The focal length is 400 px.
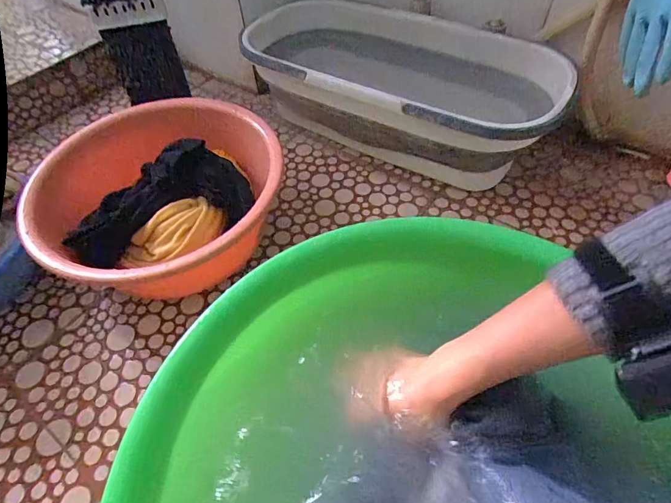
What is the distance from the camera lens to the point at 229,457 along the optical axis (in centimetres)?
33.5

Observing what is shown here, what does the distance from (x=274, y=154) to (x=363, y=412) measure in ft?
1.206

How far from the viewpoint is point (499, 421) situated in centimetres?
34.4

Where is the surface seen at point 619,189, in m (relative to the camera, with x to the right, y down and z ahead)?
(0.478, -0.104, 0.683)

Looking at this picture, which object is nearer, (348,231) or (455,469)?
(455,469)

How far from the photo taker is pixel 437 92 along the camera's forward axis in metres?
0.701

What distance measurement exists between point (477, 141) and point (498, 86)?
0.627 feet

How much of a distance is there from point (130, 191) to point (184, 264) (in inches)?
7.94

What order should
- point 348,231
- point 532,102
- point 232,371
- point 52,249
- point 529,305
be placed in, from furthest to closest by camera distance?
point 532,102 > point 52,249 > point 348,231 > point 232,371 > point 529,305

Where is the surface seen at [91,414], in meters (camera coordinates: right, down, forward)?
(-0.298, 0.200, 0.492)

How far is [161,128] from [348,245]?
0.434 metres

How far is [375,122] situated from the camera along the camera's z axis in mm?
627

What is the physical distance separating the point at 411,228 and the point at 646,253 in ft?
0.670

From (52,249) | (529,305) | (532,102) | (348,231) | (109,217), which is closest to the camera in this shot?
(529,305)

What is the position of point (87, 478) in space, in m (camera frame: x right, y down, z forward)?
(-0.278, 0.255, 0.451)

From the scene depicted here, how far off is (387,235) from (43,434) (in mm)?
469

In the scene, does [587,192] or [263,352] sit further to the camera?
[587,192]

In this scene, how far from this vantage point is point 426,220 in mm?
421

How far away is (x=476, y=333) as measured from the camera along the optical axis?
1.131ft

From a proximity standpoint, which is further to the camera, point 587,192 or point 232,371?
point 587,192

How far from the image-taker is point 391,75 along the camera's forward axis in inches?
27.93

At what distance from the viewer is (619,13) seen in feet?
1.960

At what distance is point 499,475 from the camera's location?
1.058ft
